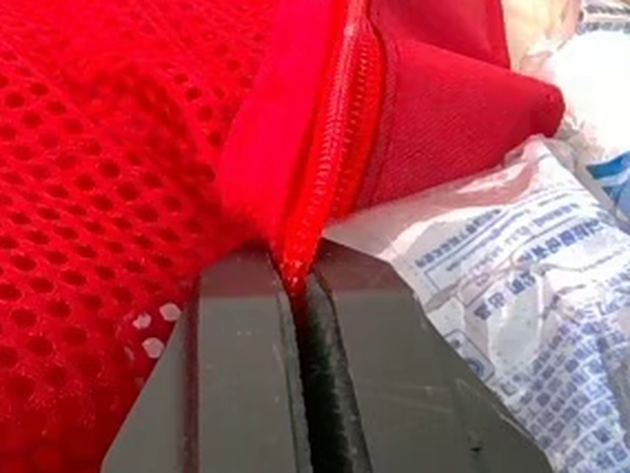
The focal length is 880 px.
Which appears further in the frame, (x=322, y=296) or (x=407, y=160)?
(x=407, y=160)

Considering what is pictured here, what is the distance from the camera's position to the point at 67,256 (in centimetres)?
10.1

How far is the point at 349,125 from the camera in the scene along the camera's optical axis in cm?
11.1

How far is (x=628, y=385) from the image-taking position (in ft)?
0.358

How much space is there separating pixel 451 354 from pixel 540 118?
90mm

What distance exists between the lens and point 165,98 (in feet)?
0.393

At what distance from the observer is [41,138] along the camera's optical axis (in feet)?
0.372

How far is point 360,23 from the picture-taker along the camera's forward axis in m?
0.123

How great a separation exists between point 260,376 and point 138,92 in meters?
0.065

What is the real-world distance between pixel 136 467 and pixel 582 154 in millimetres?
123

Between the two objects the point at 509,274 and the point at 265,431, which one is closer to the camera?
the point at 265,431

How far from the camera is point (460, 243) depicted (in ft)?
0.383

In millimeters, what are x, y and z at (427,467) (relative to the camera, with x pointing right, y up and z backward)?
(8, -16, -64)

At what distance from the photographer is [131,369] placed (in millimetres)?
94

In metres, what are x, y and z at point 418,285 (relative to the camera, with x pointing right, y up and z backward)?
(0.012, -0.006, -0.107)

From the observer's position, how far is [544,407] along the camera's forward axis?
0.104 m

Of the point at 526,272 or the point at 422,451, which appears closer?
the point at 422,451

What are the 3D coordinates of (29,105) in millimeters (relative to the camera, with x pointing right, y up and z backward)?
(-40, 18, -117)

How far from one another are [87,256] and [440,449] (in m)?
0.054

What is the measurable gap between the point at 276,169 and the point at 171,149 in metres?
0.021
